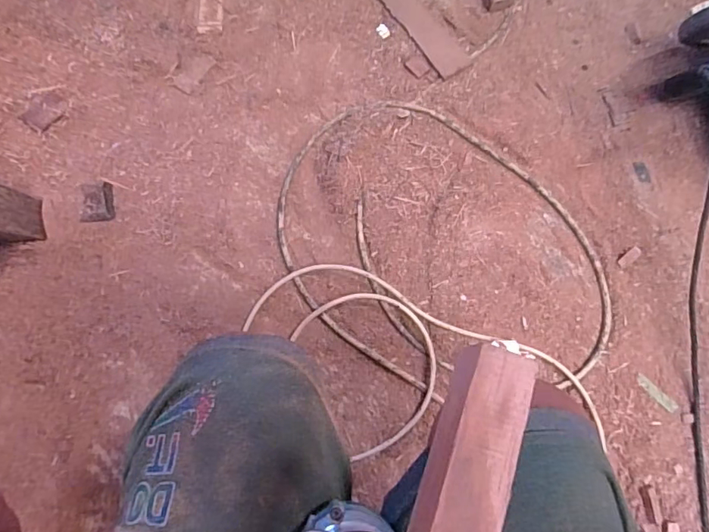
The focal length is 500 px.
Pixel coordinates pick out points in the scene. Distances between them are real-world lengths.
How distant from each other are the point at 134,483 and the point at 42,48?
0.72 meters

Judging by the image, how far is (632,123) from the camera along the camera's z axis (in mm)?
734

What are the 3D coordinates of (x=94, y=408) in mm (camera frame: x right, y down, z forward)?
(-340, 185, 669)

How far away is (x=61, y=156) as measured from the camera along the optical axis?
2.393ft

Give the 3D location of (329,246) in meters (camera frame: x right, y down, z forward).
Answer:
(-0.035, -0.028, 0.706)

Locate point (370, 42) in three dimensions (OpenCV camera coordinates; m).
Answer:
(0.027, -0.366, 0.799)

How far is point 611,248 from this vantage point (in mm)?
693

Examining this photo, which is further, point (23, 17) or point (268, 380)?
point (23, 17)

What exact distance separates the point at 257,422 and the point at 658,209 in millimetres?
656

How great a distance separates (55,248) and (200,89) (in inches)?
12.62

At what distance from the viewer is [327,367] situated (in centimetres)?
66.5

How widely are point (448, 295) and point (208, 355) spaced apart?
40.0 cm

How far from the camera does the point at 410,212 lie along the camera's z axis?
2.341ft

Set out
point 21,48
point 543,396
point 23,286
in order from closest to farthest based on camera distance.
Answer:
point 543,396 < point 23,286 < point 21,48

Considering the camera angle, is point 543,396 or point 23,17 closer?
point 543,396

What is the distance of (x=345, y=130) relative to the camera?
73.4 cm

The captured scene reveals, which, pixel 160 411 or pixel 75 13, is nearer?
pixel 160 411

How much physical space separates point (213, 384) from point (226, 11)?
0.71 metres

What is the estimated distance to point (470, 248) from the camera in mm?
699

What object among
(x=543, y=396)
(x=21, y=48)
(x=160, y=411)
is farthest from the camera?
(x=21, y=48)

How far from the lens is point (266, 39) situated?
2.660 feet

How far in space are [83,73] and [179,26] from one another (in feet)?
0.56

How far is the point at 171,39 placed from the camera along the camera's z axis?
2.670ft
